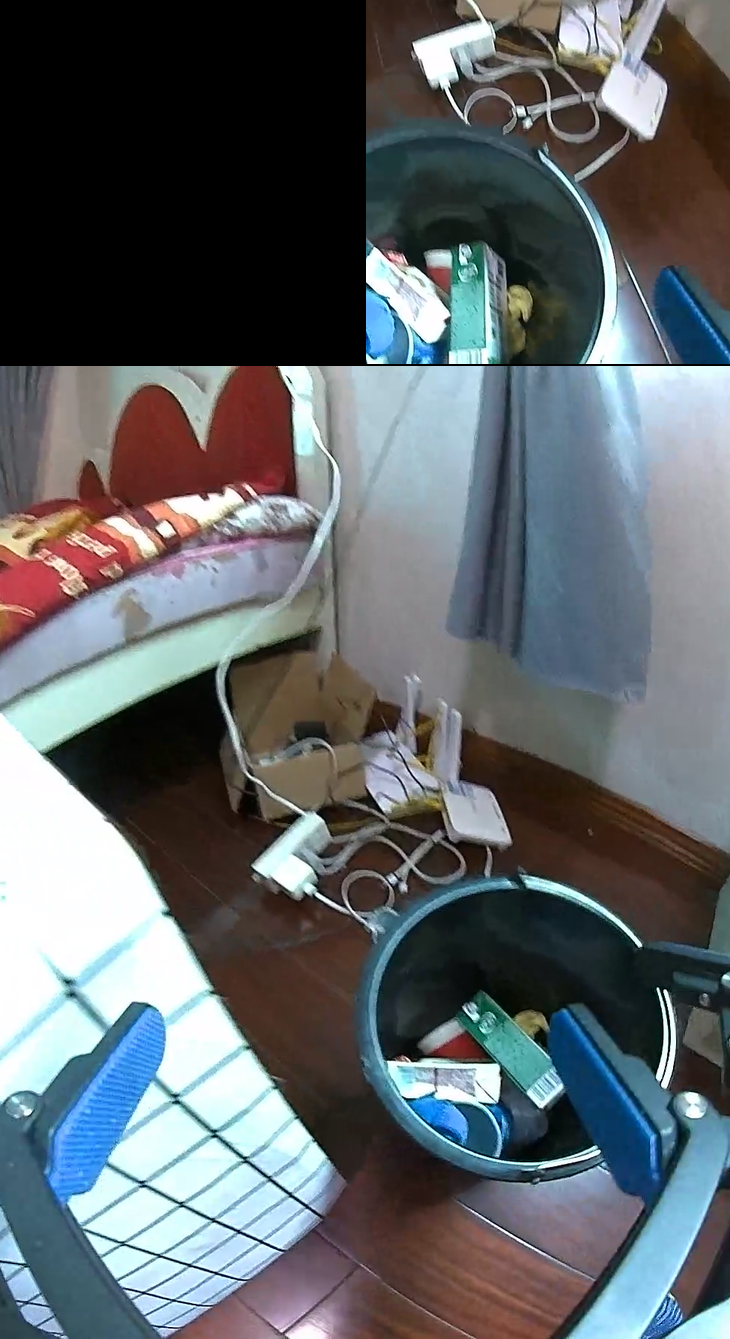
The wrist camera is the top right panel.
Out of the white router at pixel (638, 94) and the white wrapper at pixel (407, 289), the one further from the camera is the white router.
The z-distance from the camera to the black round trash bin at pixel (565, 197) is 30.2 cm.
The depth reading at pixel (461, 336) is 35.0 cm.
